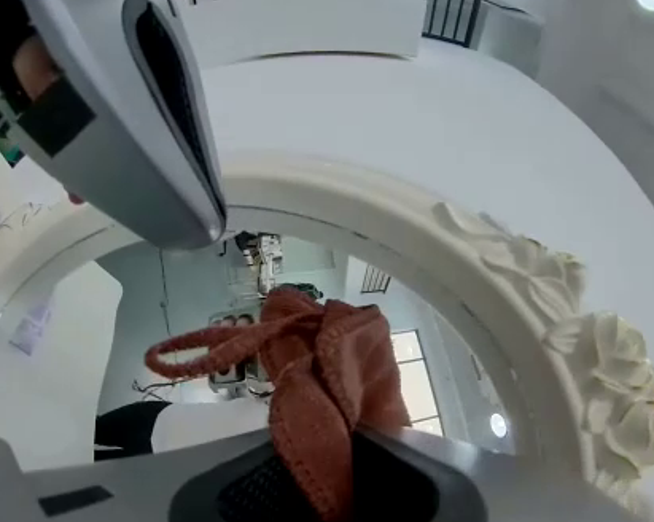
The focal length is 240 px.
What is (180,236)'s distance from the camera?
7.8 centimetres

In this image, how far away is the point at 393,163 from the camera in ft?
0.665

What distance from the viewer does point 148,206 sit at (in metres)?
0.062

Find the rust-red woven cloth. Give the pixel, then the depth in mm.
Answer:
(325, 379), 88 mm

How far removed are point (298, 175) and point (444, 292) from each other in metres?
0.138

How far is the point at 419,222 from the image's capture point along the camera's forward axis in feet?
0.505

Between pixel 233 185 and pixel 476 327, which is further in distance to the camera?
pixel 233 185

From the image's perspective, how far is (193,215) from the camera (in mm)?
73

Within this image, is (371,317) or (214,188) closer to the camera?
(214,188)

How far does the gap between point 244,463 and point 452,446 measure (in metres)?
0.067

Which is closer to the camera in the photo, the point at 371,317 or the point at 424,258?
the point at 371,317

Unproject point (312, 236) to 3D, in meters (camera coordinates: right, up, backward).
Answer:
(-0.012, 0.021, -0.204)

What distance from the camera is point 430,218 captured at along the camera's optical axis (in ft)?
0.504

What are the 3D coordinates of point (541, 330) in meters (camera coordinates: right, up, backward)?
(0.120, -0.035, -0.103)

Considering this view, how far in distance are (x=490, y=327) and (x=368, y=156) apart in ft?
0.551

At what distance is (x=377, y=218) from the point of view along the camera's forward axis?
169 millimetres

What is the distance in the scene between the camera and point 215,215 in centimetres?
8.4

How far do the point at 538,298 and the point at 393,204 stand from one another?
0.110 meters
